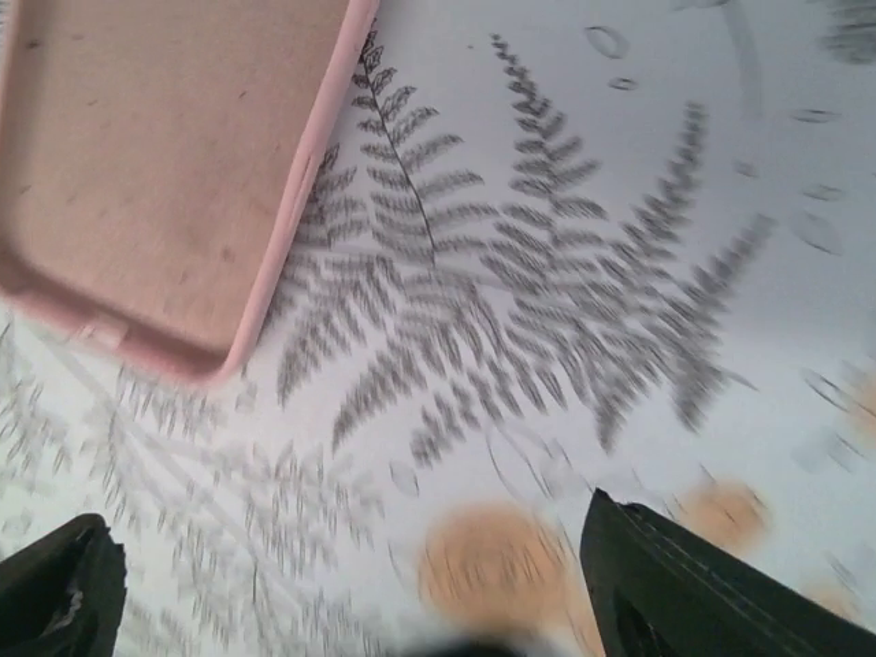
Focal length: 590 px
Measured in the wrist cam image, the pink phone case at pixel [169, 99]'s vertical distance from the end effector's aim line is 6.2 centimeters up.
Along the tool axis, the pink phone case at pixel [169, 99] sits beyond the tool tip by 7.4 centimeters.
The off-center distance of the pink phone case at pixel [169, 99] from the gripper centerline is 4.7 centimeters to the left.
